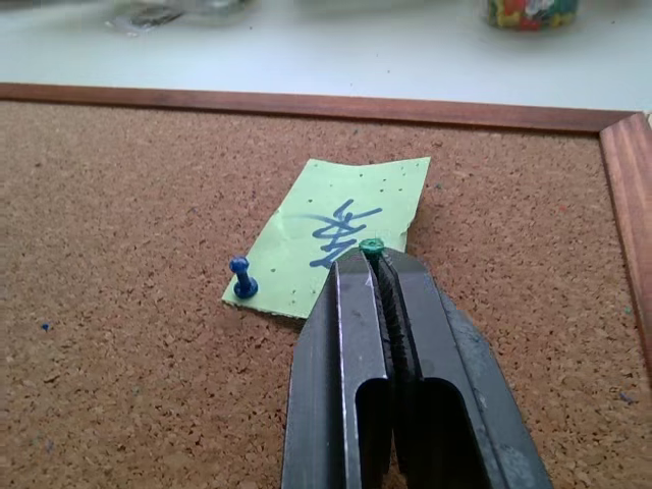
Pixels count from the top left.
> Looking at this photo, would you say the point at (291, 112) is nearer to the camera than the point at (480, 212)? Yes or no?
no
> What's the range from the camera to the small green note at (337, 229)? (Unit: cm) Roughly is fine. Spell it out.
fourteen centimetres
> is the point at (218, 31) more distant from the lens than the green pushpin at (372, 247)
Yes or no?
yes
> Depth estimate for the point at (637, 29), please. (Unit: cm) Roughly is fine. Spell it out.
twenty-six centimetres
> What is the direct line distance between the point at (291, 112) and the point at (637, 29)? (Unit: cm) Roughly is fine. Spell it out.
twenty-five centimetres
